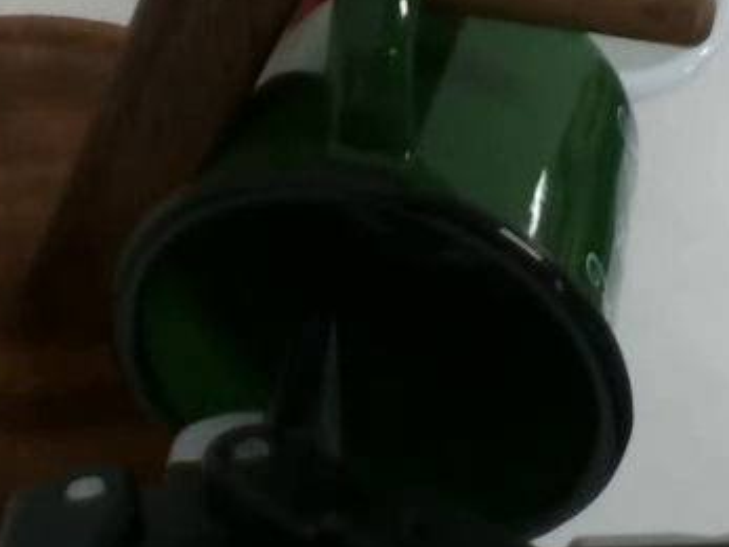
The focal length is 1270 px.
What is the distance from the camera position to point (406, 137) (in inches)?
7.20

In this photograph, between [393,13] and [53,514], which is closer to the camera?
[53,514]

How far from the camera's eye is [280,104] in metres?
0.20

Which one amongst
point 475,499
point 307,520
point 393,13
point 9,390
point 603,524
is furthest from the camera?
point 603,524

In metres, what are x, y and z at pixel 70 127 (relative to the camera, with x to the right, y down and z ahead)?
(-0.065, -0.033, 0.283)

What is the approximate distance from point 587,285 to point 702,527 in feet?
0.60

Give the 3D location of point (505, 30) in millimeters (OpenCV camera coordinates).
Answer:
(25, -42, 219)

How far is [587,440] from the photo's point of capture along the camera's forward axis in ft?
0.67

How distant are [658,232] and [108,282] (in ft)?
0.67

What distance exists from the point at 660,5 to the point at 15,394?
15.4 centimetres

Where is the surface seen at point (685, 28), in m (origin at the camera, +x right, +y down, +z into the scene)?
(0.044, -0.034, 0.172)

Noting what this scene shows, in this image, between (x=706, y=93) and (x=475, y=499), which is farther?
(x=706, y=93)

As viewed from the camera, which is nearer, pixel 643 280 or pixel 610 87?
pixel 610 87

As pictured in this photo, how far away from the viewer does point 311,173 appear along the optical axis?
7.11 inches

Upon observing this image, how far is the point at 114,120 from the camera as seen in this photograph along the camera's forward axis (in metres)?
0.21

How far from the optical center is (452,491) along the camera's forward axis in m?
0.23

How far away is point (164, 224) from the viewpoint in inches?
7.51

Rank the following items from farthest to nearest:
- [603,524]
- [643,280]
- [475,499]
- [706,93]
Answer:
[706,93] → [643,280] → [603,524] → [475,499]

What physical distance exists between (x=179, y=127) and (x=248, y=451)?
8.1 cm

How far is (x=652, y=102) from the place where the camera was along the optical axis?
1.387 feet

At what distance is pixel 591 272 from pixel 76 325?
0.12 meters

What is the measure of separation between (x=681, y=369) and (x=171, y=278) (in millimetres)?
206

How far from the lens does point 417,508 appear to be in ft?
0.39
